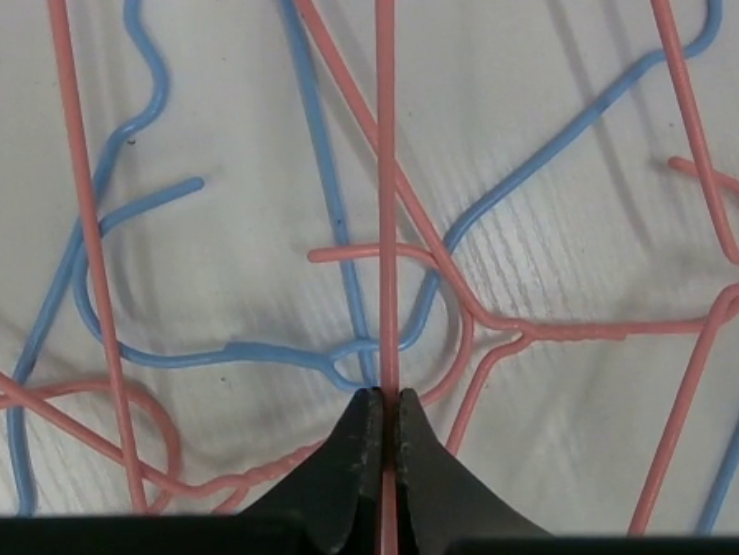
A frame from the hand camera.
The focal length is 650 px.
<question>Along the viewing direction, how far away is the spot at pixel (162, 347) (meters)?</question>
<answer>0.205 meters</answer>
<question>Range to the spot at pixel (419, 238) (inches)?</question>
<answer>8.3 inches</answer>
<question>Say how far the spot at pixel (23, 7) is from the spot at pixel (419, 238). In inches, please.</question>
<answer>5.4 inches</answer>
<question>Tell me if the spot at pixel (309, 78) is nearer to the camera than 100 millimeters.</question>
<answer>no</answer>
